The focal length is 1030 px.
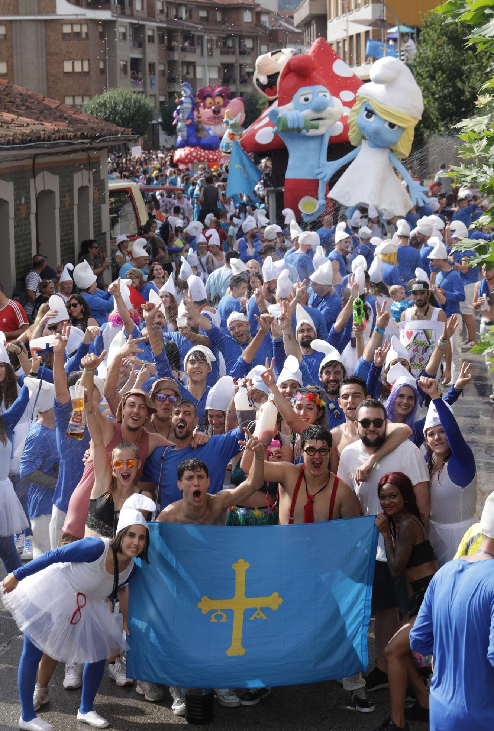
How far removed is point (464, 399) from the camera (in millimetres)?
13285

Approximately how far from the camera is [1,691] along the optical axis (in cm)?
591

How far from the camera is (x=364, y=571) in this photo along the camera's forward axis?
573cm

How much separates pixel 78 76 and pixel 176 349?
6240 centimetres

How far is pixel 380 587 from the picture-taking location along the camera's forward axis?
19.1 feet

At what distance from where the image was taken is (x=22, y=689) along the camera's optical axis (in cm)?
545

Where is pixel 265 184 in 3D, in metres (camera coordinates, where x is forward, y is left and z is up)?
(26.34, -0.48, 4.63)

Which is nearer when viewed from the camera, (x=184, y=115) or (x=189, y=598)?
(x=189, y=598)

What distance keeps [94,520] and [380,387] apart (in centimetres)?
296

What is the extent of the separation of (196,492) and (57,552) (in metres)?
0.87

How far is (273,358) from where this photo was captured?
8203mm

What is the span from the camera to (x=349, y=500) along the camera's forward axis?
590cm

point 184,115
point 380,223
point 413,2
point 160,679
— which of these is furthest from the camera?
point 413,2

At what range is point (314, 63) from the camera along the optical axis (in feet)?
73.2

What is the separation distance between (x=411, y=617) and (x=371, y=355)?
328 centimetres

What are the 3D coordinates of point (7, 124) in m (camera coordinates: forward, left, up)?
(15.54, 3.61, 3.62)

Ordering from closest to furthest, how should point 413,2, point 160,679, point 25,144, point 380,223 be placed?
point 160,679 → point 25,144 → point 380,223 → point 413,2

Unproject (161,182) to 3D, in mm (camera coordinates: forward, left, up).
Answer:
(37155, 3075, 6591)

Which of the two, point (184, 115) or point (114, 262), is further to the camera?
point (184, 115)

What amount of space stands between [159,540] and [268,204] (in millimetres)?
19102

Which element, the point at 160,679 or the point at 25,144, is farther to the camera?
the point at 25,144

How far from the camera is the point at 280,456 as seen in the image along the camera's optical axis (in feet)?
21.2

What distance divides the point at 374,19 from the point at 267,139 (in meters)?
20.9
